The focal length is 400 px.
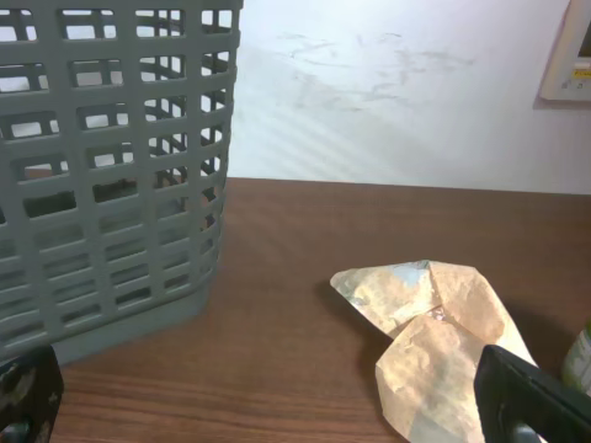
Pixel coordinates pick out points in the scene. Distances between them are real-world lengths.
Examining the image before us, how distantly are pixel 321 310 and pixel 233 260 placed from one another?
0.116m

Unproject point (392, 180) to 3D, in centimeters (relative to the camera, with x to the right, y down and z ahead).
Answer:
(15.0, -6.4, 63.4)

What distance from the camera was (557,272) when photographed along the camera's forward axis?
44.8 centimetres

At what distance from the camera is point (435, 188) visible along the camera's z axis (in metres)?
0.629

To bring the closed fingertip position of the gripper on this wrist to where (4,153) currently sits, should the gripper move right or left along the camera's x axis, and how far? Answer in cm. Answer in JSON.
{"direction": "left", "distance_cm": 13.6}

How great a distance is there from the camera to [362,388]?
0.977 ft

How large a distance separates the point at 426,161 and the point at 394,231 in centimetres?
17.2

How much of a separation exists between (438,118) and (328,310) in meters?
0.362

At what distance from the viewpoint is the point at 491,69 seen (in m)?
0.554

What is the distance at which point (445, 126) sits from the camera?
59.2cm

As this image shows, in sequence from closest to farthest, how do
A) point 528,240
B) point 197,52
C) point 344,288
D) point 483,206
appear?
point 197,52 → point 344,288 → point 528,240 → point 483,206

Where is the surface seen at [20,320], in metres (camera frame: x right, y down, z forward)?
(-0.177, 0.064, 0.246)

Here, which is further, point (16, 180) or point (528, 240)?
point (528, 240)

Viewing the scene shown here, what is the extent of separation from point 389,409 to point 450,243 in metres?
0.271

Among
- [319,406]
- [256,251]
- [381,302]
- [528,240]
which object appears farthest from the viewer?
[528,240]

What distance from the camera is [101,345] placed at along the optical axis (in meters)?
0.301

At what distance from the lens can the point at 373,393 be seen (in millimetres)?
295

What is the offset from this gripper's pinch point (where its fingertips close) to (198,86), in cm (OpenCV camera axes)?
(-5.1, -11.3, 13.5)

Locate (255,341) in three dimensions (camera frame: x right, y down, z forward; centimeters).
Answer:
(-3.3, 9.9, 33.0)

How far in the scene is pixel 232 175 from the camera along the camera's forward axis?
0.632 metres

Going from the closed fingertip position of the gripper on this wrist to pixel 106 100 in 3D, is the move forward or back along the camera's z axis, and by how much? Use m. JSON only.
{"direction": "forward", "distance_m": 0.105}

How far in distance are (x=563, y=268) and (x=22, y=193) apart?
20.15 inches

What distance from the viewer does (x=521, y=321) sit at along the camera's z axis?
1.231 feet

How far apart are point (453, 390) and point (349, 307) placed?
14.4cm

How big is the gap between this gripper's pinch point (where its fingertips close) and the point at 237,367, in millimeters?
228

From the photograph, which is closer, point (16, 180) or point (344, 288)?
point (16, 180)

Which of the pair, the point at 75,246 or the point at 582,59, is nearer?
the point at 75,246
